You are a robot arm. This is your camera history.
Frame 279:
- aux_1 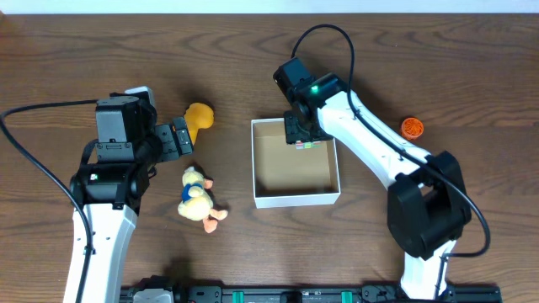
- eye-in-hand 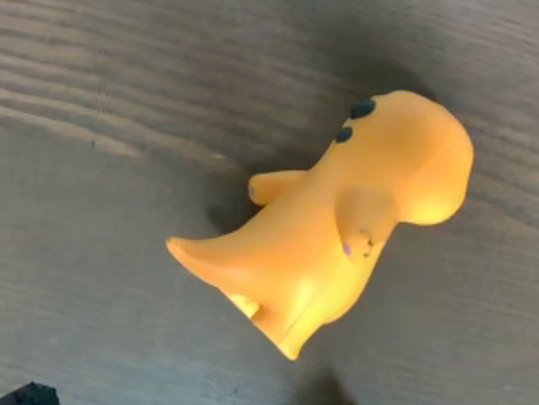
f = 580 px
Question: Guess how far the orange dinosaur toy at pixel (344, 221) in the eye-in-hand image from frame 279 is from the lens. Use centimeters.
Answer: 23.8

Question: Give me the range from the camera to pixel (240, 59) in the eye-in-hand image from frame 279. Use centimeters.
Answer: 33.1

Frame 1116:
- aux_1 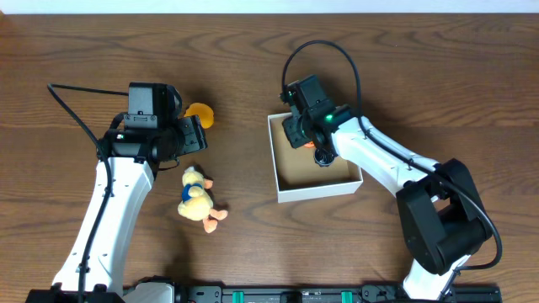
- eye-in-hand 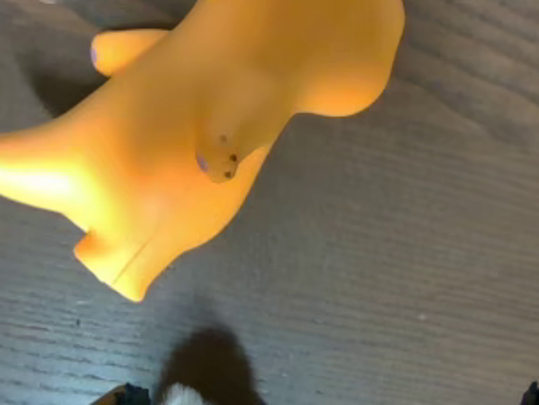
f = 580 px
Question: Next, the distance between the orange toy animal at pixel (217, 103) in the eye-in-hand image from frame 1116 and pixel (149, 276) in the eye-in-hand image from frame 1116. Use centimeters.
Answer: 5.8

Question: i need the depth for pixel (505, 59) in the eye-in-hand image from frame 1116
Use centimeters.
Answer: 24.9

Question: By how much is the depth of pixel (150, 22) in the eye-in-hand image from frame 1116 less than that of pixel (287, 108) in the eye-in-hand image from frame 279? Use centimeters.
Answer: 9.3

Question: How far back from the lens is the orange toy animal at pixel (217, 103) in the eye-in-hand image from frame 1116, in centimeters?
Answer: 16.5

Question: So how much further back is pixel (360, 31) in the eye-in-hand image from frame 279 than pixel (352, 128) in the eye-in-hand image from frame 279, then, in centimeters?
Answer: 7.3

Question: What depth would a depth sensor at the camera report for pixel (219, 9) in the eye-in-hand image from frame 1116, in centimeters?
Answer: 17.8

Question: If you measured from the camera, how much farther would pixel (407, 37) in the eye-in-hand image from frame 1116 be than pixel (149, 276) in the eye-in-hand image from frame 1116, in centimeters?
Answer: 6.1

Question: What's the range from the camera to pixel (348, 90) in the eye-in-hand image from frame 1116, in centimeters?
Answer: 19.1

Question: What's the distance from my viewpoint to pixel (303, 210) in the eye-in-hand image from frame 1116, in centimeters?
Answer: 23.8

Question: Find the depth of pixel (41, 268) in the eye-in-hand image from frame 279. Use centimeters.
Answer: 30.0

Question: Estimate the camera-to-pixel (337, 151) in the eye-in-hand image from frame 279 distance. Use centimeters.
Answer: 26.3

